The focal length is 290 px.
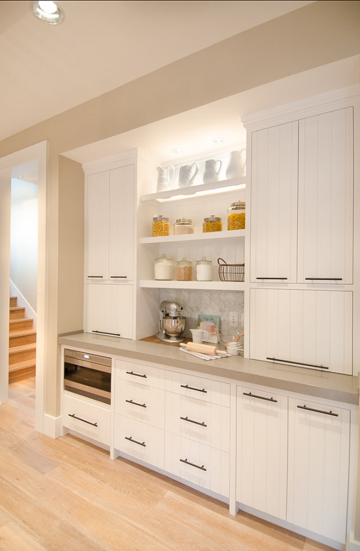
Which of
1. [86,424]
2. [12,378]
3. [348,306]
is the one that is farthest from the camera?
[12,378]

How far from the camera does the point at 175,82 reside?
6.15ft

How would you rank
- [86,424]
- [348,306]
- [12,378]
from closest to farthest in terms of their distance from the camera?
1. [348,306]
2. [86,424]
3. [12,378]

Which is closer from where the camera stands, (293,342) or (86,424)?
(293,342)

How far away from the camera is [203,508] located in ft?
5.80

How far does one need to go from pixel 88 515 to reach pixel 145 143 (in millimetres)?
2588

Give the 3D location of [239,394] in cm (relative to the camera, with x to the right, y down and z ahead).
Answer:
(35, 71, 171)

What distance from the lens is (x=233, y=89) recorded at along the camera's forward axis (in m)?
1.66

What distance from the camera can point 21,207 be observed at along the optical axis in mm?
4957

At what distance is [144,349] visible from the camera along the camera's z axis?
7.00ft

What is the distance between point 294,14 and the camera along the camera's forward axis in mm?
1453

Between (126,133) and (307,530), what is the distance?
2742 mm

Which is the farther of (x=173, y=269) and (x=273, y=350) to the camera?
(x=173, y=269)

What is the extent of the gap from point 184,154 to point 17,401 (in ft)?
10.5

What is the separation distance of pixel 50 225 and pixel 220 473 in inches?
91.4

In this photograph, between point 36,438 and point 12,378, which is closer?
point 36,438

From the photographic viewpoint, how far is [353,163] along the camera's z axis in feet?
5.26

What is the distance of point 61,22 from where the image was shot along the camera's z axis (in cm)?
156

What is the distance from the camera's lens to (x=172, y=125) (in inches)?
80.5

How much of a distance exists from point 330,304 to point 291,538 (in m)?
1.29

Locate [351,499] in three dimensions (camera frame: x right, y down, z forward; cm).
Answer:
(84, 110, 141)

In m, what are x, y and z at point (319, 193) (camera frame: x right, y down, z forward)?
(0.82, -0.48, 1.69)

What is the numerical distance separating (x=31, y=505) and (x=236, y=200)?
2.54 metres
